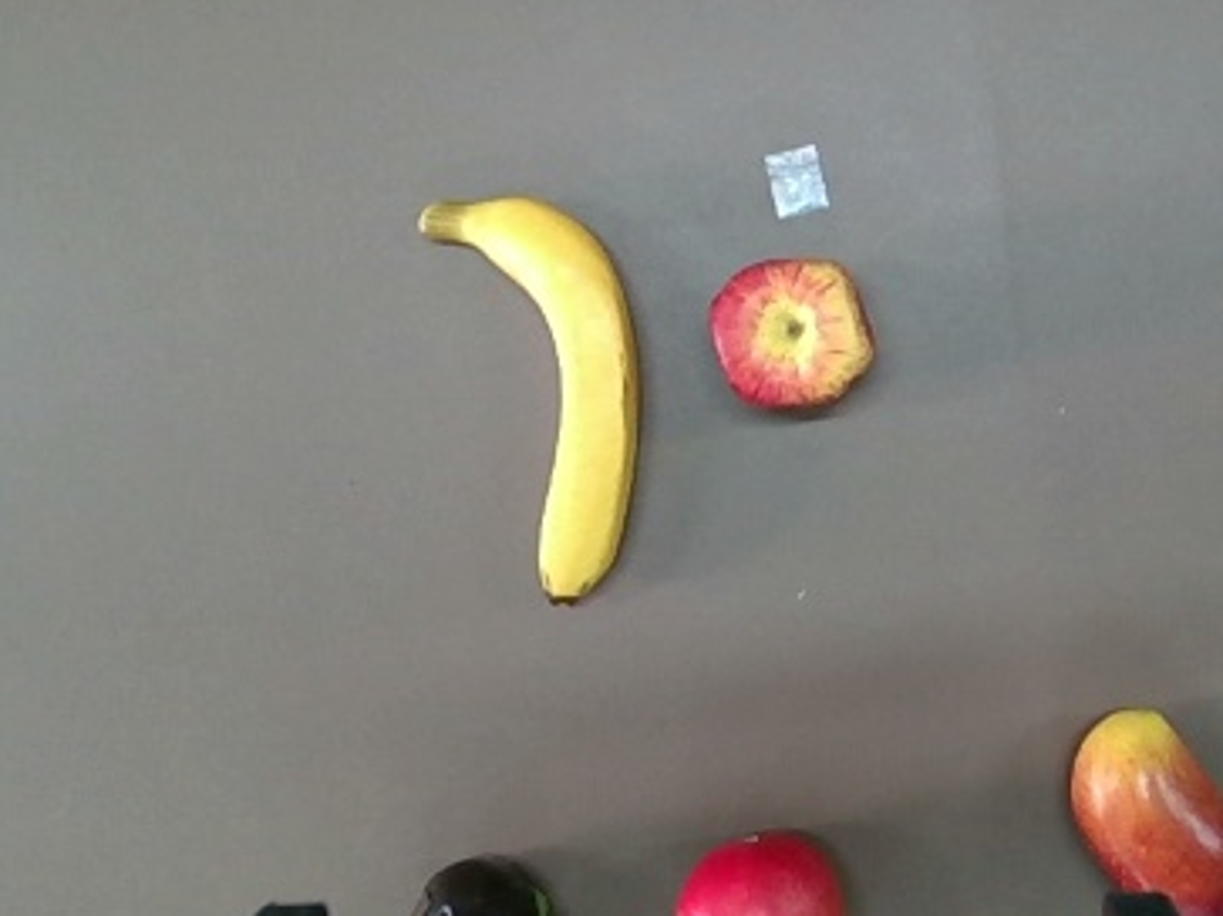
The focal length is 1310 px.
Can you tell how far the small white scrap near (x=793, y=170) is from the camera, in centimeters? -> It's about 59.6 centimeters away.
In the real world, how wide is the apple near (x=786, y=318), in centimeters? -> My estimate is 6.7 centimeters.
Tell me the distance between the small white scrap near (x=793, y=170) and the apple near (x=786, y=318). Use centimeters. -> My estimate is 9.1 centimeters.
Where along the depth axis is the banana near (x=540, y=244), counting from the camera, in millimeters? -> About 573 millimeters.
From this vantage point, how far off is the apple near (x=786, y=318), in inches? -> About 21.3 inches.
